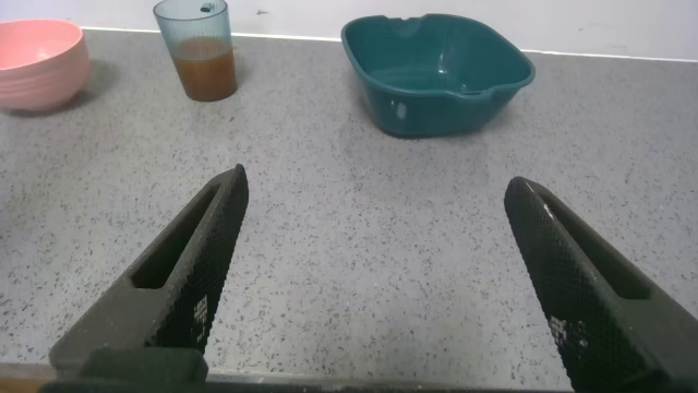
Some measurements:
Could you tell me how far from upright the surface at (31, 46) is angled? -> 34°.
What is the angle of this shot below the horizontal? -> 46°.
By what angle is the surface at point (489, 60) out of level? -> 75°.
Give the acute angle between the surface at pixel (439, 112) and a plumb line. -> 21°.
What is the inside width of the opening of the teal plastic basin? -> 21.5 centimeters.
